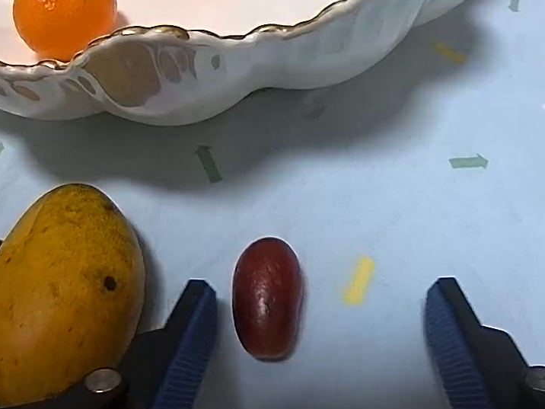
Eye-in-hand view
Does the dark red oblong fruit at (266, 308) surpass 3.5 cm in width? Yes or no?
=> no
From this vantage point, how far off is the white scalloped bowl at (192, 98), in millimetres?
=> 119 mm
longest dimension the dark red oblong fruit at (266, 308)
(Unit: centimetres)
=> 3 cm
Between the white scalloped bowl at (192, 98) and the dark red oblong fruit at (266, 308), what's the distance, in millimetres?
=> 57 mm
